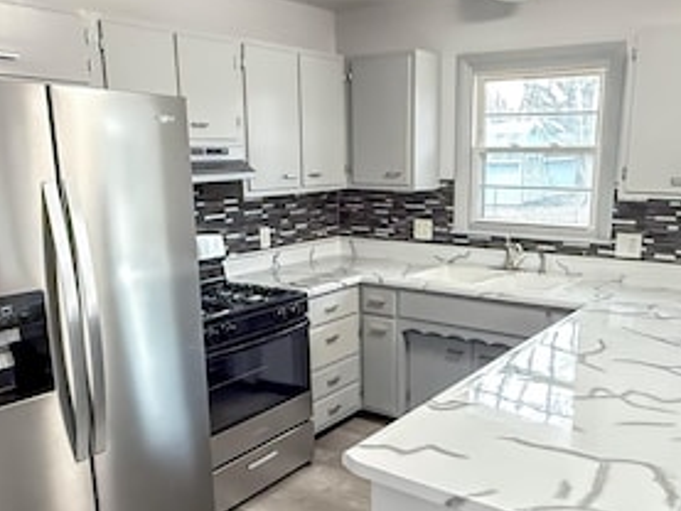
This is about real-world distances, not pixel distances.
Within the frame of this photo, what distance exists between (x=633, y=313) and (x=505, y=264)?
1.07 metres

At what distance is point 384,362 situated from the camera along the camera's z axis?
349 cm

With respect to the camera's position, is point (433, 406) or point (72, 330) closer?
point (433, 406)

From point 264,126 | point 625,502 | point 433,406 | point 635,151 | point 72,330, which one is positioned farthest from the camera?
point 264,126

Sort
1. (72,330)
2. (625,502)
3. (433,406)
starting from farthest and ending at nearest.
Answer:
1. (72,330)
2. (433,406)
3. (625,502)

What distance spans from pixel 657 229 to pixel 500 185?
0.93 metres

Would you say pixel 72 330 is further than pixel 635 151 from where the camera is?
No

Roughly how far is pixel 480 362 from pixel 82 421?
187 cm

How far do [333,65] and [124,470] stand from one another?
7.94 ft

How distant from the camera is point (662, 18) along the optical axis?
9.52ft

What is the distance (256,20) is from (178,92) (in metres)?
0.94

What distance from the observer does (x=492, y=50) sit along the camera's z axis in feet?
11.4

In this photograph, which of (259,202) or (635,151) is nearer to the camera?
(635,151)

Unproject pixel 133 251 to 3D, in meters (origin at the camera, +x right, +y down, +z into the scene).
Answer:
(-0.65, 0.00, 2.19)

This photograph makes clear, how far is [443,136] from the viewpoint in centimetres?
368

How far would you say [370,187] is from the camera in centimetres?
380

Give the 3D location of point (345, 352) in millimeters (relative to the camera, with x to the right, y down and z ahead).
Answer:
(50, 541, 3478)

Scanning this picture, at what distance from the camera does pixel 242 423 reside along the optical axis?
9.04ft

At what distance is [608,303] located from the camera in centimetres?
269

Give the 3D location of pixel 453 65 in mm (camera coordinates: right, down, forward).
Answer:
(658, -1048, 3611)

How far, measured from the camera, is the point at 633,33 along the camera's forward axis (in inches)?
114

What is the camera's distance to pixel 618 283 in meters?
3.09

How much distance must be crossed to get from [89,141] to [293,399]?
1.51m
